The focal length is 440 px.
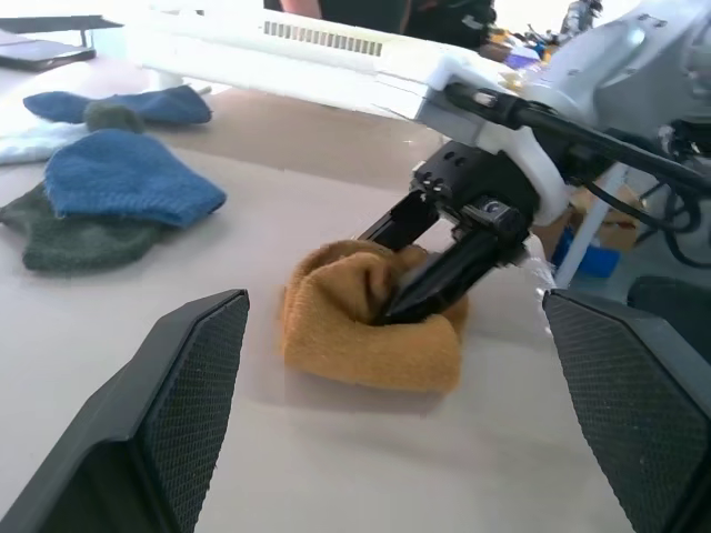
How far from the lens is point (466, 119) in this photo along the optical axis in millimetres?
194

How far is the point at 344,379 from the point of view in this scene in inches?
6.92

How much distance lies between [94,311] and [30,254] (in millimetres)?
54

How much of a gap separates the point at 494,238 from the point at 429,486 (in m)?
0.109

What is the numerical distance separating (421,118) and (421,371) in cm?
10.6

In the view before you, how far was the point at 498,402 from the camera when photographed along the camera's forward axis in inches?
7.69

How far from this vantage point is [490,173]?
0.207 m

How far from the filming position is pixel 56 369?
0.579ft

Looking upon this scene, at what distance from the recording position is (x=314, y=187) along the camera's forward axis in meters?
0.365

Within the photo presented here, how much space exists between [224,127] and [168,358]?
43.9 cm

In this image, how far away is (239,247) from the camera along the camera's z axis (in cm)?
27.2

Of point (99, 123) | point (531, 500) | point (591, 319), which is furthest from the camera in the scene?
point (99, 123)

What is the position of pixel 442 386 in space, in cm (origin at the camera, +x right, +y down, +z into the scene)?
(3.4, 4.7, 17.7)

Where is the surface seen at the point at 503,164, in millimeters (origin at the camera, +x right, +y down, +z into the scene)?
(69, -50, 205)

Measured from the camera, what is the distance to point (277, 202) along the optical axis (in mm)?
331

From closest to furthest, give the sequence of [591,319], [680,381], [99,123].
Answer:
[680,381] < [591,319] < [99,123]

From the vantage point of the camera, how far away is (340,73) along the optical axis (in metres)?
0.358

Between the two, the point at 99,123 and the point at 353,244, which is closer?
the point at 353,244

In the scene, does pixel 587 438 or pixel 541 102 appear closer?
pixel 587 438

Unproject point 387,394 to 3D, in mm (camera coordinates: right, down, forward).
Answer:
(13, 54, 189)

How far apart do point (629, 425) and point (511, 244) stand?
0.142 meters

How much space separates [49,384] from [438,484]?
155mm

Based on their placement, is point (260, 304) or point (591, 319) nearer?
point (591, 319)
